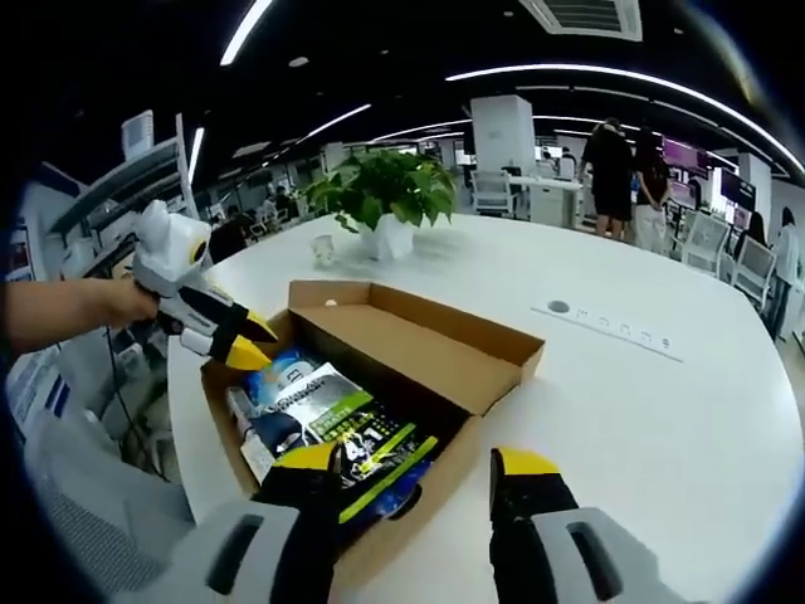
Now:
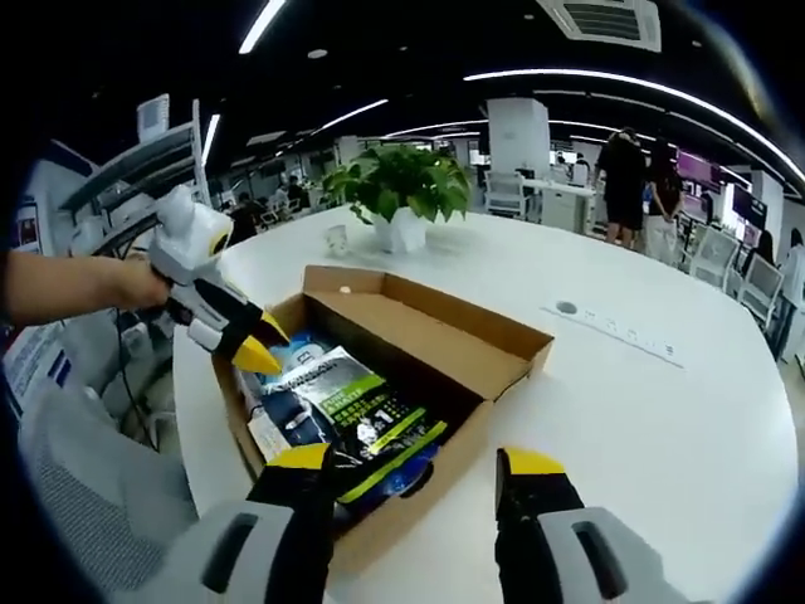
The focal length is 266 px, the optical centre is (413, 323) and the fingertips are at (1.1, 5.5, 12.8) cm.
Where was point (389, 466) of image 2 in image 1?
[380, 485]
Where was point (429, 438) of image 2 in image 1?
[419, 455]
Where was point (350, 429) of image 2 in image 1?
[341, 447]
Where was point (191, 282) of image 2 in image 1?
[176, 292]
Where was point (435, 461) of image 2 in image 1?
[426, 479]
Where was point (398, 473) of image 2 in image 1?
[389, 493]
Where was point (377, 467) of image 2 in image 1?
[369, 487]
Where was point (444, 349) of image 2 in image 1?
[433, 360]
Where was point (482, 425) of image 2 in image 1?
[472, 439]
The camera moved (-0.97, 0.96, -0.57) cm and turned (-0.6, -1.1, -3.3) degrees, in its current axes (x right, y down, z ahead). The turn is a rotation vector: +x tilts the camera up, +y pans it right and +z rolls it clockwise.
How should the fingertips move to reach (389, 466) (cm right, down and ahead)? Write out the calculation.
Match in image 1: (380, 485)
Lens distortion: too large to triangulate
Estimated depth ≈ 16.9 cm
Right of the camera ≈ -1.7 cm
Down from the camera ≈ 10.1 cm
From the fingertips = (right, down, depth) - fingertips = (-1.7, 10.1, 16.9) - (1.1, 5.5, 12.8) = (-2.8, 4.6, 4.1) cm
Between the fingers? no
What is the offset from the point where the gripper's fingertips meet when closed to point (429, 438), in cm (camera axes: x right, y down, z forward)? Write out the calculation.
Match in image 1: (419, 455)
Lens distortion: too large to triangulate
Estimated depth ≈ 19.0 cm
Right of the camera ≈ 1.2 cm
Down from the camera ≈ 8.8 cm
From the fingertips = (right, down, depth) - fingertips = (1.2, 8.8, 19.0) - (1.1, 5.5, 12.8) = (0.1, 3.3, 6.2) cm
Between the fingers? no
